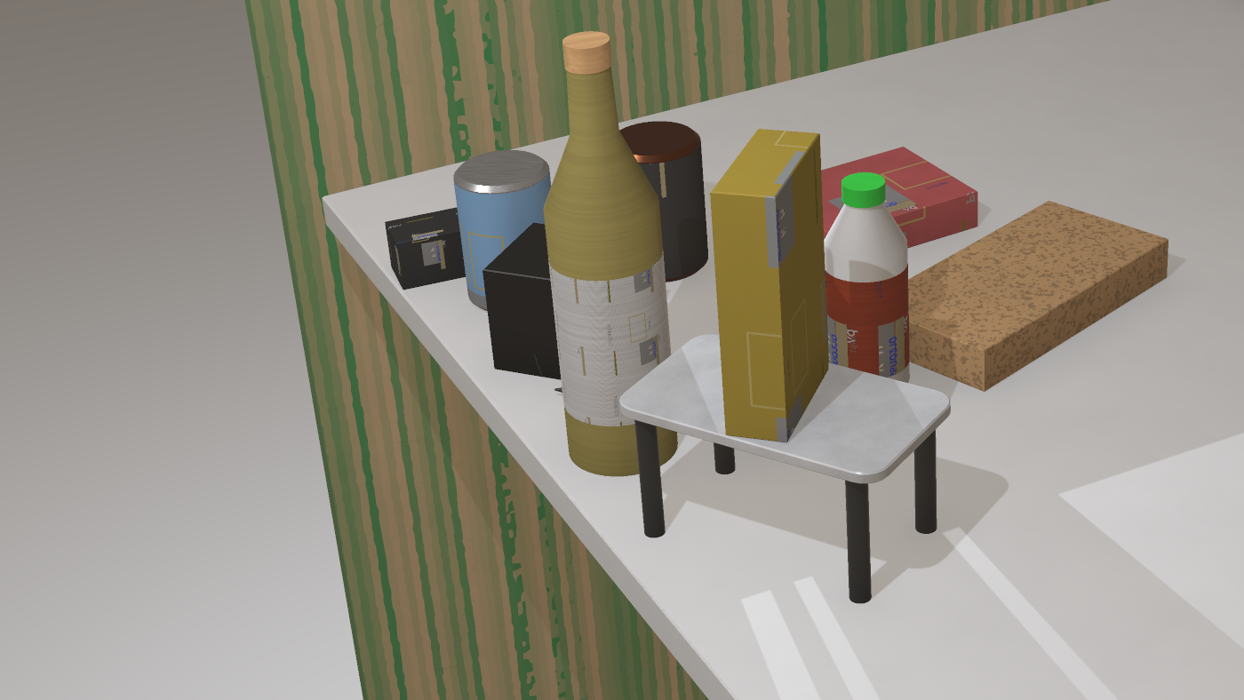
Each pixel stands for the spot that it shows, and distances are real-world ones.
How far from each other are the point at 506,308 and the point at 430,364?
0.59 meters

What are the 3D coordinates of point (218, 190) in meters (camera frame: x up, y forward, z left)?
(0.301, 4.175, 0.763)

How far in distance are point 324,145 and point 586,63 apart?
71.0 cm

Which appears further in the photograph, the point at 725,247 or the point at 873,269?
the point at 873,269

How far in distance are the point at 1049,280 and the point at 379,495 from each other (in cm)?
84.7

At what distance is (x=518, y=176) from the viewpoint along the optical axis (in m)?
1.68

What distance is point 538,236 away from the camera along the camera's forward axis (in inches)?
64.78

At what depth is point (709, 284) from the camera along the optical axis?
173.8cm

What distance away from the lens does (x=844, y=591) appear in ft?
4.48

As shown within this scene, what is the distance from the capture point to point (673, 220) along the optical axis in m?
1.72

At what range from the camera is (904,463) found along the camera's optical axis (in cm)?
148.9

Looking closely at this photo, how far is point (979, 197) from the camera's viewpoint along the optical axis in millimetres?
1837

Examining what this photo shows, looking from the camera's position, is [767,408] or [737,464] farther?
[737,464]

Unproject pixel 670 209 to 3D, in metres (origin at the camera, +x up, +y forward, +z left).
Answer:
(0.109, 1.713, -0.038)

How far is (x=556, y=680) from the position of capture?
7.966ft

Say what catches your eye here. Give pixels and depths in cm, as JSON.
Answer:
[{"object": "box", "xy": [1026, 291], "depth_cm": 161.5}]

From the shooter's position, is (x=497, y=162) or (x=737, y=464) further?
(x=497, y=162)

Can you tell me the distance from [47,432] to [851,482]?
2348 mm
